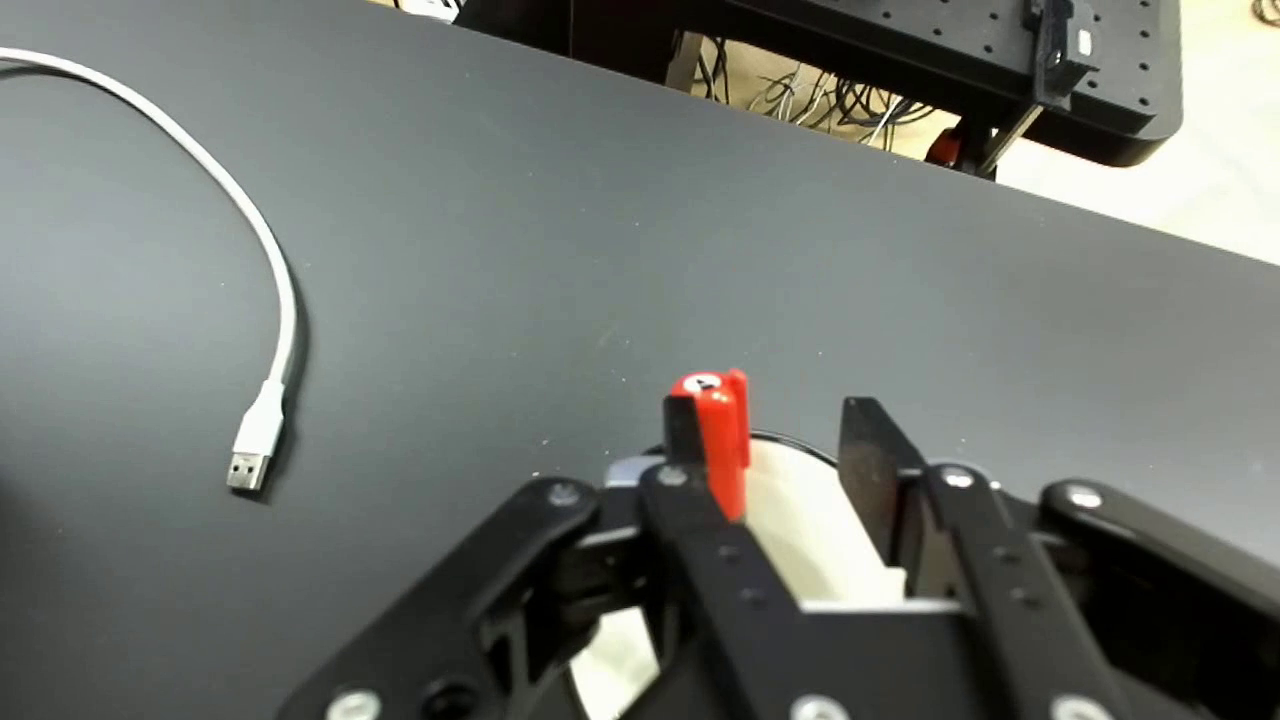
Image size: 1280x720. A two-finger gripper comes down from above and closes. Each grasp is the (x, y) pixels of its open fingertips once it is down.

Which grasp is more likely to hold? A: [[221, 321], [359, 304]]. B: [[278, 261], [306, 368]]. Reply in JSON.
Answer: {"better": "A", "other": "slips"}

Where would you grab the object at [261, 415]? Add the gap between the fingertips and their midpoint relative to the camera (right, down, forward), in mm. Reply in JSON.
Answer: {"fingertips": [[252, 352], [325, 348]], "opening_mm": 27, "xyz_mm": [-138, -5, 286]}

